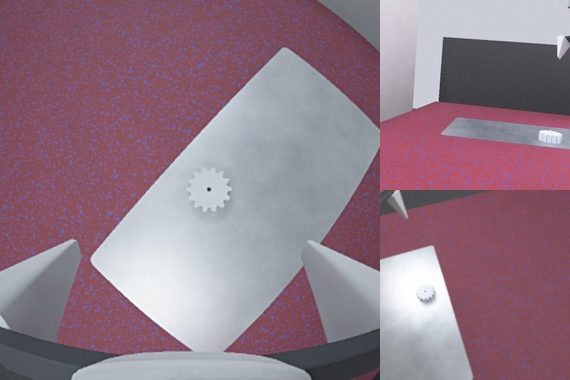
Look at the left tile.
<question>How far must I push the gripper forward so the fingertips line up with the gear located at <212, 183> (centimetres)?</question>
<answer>about 17.9 centimeters</answer>
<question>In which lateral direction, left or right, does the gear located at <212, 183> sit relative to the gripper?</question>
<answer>right</answer>
